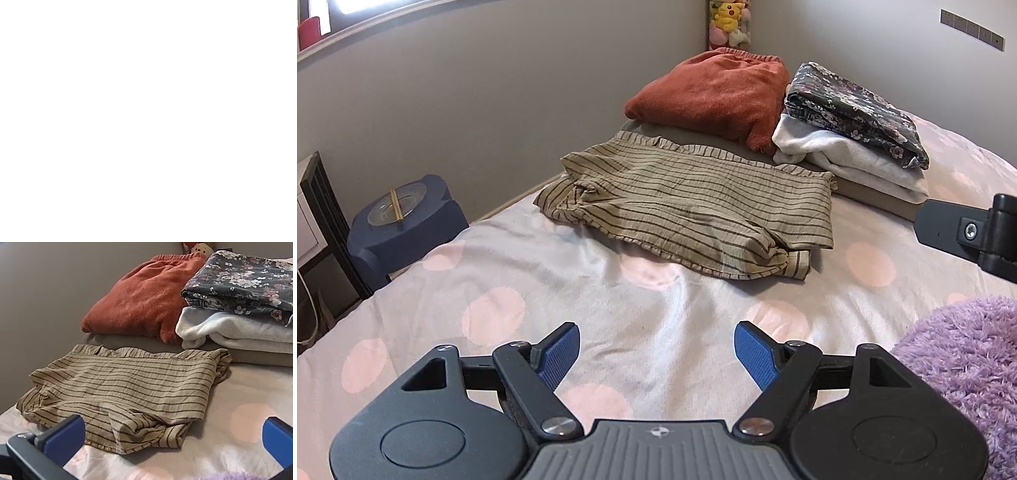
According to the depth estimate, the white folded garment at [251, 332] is 42.0 cm from the camera.
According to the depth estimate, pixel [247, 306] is 42.5 cm from the camera.
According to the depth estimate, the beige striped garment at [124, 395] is 41.3 cm from the camera.
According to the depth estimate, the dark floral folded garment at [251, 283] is 45.4 cm from the camera.
